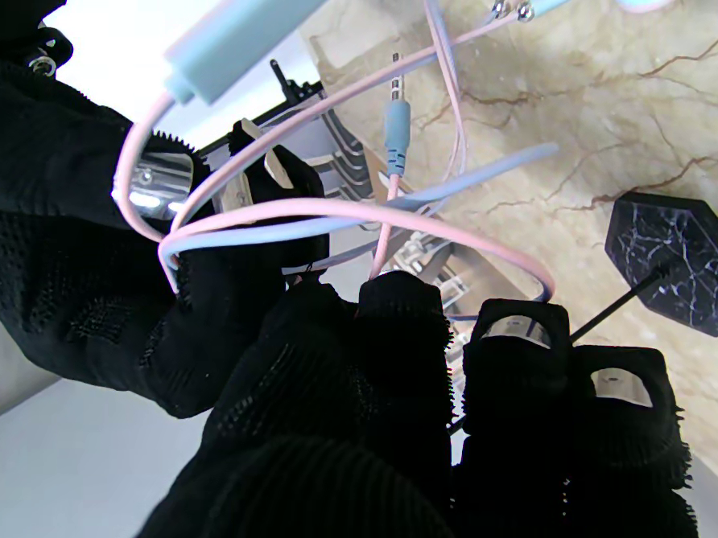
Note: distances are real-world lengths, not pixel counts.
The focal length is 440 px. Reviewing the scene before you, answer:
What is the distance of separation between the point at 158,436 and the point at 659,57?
2.199ft

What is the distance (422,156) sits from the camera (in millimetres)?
567

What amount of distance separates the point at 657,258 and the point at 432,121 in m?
0.29

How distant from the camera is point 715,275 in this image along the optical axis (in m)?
0.21

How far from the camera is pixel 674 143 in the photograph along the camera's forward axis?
209 millimetres

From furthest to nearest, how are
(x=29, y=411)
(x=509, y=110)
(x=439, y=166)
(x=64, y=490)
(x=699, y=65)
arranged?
(x=29, y=411), (x=64, y=490), (x=439, y=166), (x=509, y=110), (x=699, y=65)

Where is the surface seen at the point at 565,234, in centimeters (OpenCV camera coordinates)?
(17.3, -2.9, 35.4)

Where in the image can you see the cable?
[353,211]

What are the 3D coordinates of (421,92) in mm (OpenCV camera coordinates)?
(66, -180, 456)

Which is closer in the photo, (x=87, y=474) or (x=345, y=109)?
(x=87, y=474)

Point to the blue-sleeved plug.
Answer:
(397, 118)

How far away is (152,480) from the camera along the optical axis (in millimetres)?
576

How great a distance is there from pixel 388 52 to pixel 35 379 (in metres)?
0.73

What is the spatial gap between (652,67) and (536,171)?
142 mm

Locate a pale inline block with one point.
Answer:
(244,29)

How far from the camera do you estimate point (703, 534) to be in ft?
1.18

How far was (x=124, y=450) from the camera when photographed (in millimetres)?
616

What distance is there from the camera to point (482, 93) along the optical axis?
1.147 feet

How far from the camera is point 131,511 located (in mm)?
559

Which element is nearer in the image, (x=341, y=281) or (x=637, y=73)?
(x=637, y=73)
